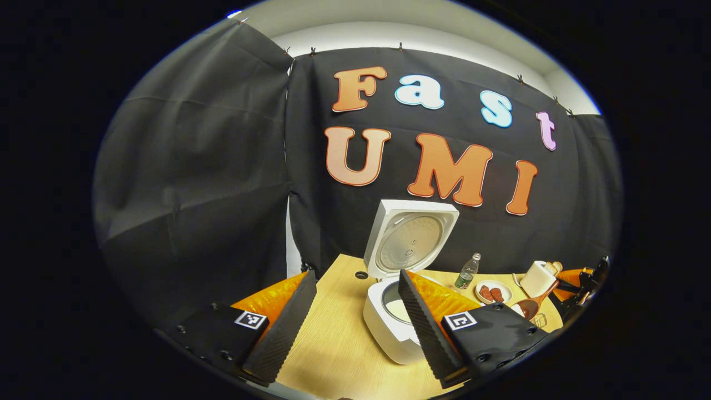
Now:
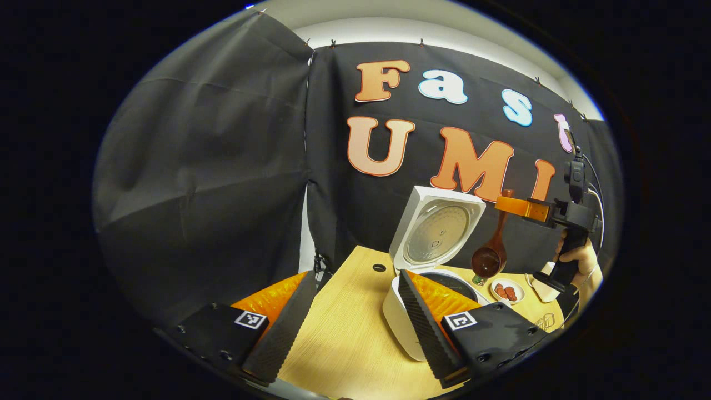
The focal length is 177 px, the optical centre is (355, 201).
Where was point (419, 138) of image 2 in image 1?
[396, 146]
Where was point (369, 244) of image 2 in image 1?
[352, 252]
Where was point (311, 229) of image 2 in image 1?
[295, 238]
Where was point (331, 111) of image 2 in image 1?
[310, 122]
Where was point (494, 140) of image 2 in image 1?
[472, 144]
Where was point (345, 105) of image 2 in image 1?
[323, 115]
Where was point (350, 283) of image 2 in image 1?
[333, 290]
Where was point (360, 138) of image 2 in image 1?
[338, 149]
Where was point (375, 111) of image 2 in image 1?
[352, 120]
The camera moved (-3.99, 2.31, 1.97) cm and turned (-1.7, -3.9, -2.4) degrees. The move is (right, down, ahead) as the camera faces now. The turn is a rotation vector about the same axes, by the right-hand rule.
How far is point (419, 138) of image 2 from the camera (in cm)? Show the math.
Same point in image 1: (396, 146)
Lens distortion: too large to triangulate
Estimated depth ≈ 68.1 cm
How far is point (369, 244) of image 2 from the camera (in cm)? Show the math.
Same point in image 1: (352, 252)
Lens distortion: too large to triangulate
Estimated depth ≈ 94.2 cm
